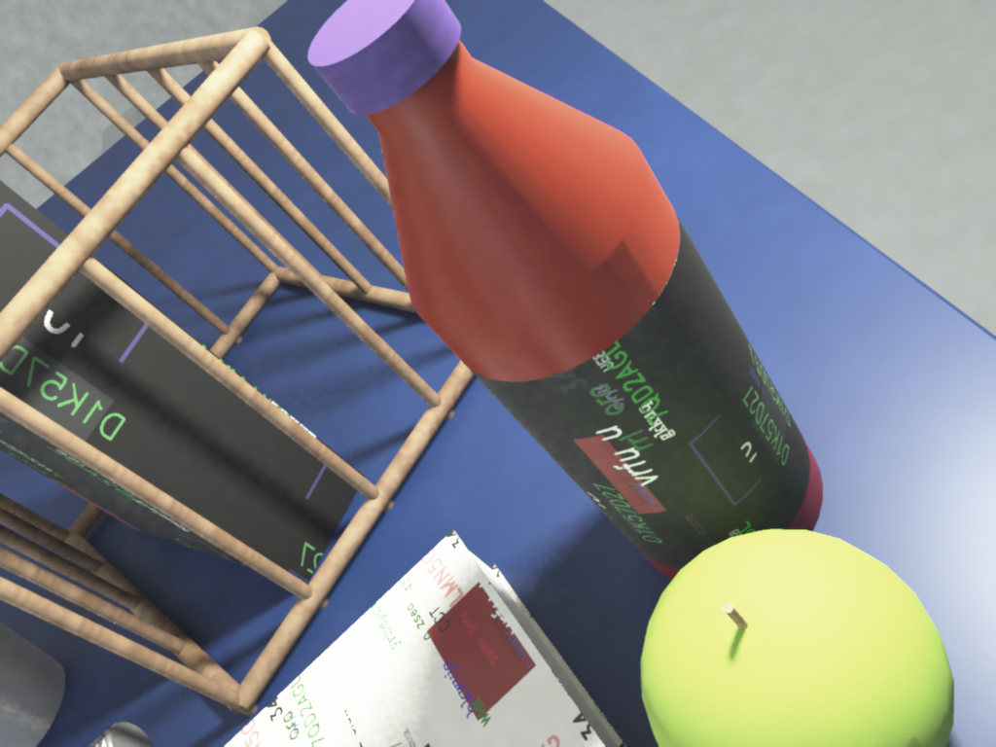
**Question:** Compute the depth of the bottle at x=570, y=288 in camera coordinates. Use inches.
**Answer:** 7.8

**Question:** whats closer to the camera the spot at x=628, y=725 or the spot at x=828, y=119
**Answer:** spot at x=628, y=725

**Question:** Give the depth of the spot at x=376, y=342 relative to the camera. Use inches.
**Answer:** 15.0

**Question:** Is it the case that the spot at x=562, y=280 lies farther from the camera than the spot at x=124, y=8?
**Answer:** Nope.

